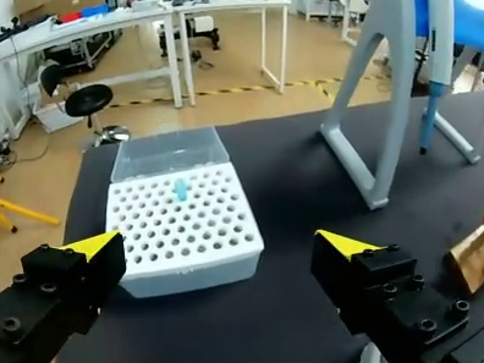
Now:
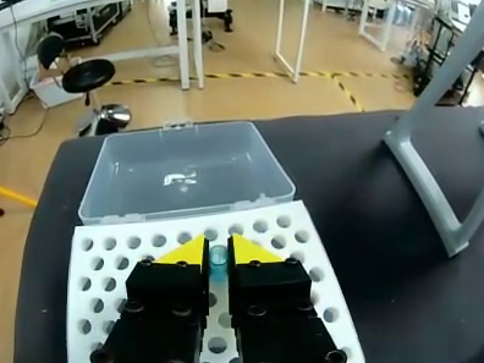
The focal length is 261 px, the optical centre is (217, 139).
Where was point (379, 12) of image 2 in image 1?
[361, 16]
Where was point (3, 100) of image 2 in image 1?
[7, 127]
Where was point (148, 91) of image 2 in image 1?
[144, 111]
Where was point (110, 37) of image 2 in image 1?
[104, 61]
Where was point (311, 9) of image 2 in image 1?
[293, 21]
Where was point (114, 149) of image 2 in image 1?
[125, 149]
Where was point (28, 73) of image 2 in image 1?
[31, 100]
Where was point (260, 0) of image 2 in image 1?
[245, 16]
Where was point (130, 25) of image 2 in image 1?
[122, 48]
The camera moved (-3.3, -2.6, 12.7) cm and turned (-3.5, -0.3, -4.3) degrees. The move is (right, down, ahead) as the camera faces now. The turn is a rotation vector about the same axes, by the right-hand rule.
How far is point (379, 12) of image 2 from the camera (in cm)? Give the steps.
Match in image 1: (361, 16)
Lens distortion: too large to triangulate
Estimated depth ≈ 379.9 cm
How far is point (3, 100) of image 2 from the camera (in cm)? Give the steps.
Match in image 1: (7, 127)
Lens distortion: too large to triangulate
Estimated depth ≈ 160.4 cm
